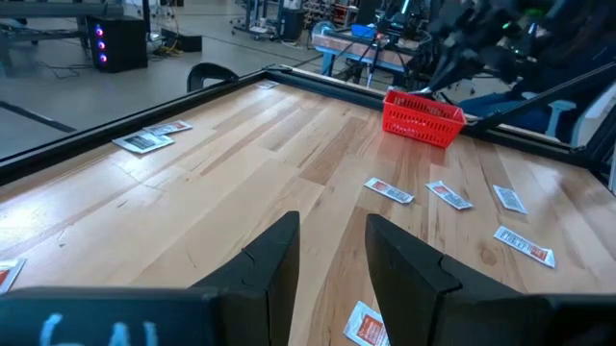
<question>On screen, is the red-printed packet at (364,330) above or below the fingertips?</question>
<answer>below</answer>
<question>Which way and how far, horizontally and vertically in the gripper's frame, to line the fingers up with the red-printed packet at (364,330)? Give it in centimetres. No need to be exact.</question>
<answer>3 to the right; 14 down</answer>
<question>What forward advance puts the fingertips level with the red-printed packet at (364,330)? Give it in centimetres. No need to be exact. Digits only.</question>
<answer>9</answer>
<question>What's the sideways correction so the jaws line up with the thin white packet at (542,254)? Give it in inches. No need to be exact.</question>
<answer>10 to the right</answer>
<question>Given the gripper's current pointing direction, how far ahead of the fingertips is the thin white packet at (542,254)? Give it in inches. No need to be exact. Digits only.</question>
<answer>8</answer>
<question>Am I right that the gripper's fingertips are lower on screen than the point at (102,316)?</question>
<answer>no</answer>
